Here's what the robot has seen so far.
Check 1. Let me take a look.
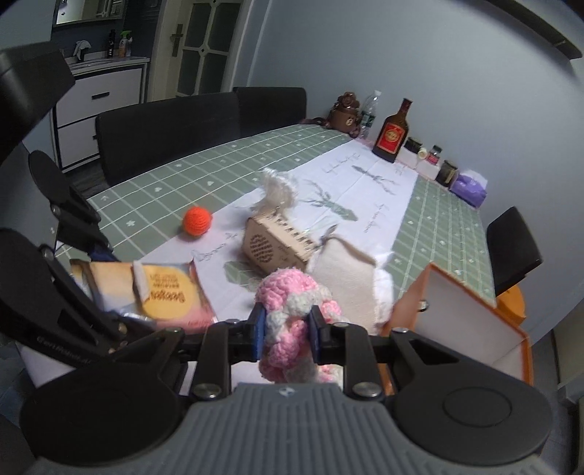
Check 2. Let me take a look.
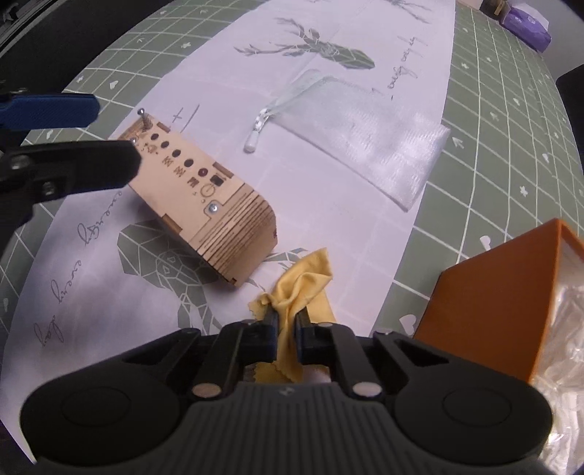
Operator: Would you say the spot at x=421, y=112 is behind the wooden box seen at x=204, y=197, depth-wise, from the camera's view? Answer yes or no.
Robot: Yes
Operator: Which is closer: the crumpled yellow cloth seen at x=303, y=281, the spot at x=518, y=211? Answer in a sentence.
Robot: In the comparison between the crumpled yellow cloth seen at x=303, y=281 and the spot at x=518, y=211, the closer to the camera is the crumpled yellow cloth seen at x=303, y=281.
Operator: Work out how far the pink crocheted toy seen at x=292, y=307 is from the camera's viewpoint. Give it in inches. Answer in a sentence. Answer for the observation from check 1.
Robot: The distance between the lens and the pink crocheted toy seen at x=292, y=307 is 5.2 inches.
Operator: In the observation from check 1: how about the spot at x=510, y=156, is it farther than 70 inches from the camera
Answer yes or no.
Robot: No
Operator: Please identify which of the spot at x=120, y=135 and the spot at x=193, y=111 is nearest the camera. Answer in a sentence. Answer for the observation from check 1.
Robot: From the camera's viewpoint, the closer of the spot at x=120, y=135 and the spot at x=193, y=111 is the spot at x=120, y=135.
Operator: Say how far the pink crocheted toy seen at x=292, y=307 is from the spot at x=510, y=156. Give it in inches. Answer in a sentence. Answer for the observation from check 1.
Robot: The estimated distance from the spot at x=510, y=156 to the pink crocheted toy seen at x=292, y=307 is 47.2 inches.
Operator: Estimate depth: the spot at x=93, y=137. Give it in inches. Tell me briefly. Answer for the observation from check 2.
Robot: The spot at x=93, y=137 sits 8.8 inches from the camera.
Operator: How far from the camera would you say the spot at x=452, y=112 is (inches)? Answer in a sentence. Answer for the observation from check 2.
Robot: The camera is separated from the spot at x=452, y=112 by 9.5 inches.
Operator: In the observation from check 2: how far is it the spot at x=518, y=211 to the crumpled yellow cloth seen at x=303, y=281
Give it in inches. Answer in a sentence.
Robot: Measured in 3D, the distance from the spot at x=518, y=211 to the crumpled yellow cloth seen at x=303, y=281 is 9.8 inches.
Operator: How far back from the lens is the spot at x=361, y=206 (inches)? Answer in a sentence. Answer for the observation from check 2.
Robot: The spot at x=361, y=206 has a depth from the camera of 8.0 inches.
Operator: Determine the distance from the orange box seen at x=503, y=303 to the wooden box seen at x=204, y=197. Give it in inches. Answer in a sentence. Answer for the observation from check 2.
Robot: The distance separating the orange box seen at x=503, y=303 and the wooden box seen at x=204, y=197 is roughly 6.0 inches.
